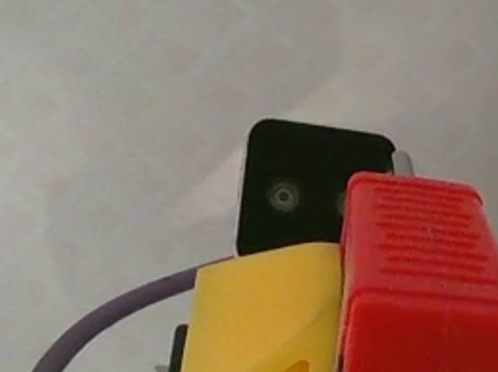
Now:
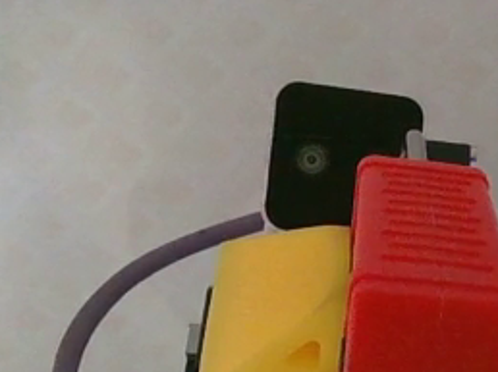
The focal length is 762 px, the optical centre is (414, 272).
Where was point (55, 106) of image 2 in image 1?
out of view
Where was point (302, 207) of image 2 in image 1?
moved
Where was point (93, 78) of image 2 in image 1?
[18, 107]
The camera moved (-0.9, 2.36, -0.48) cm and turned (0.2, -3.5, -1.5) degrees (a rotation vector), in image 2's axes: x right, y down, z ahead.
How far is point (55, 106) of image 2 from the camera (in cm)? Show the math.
Match in image 1: out of view, so can't triangulate
Depth by eye: about 63.2 cm
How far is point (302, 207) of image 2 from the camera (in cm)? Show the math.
Match in image 1: it moved, so can't triangulate
Depth by eye: about 20.6 cm
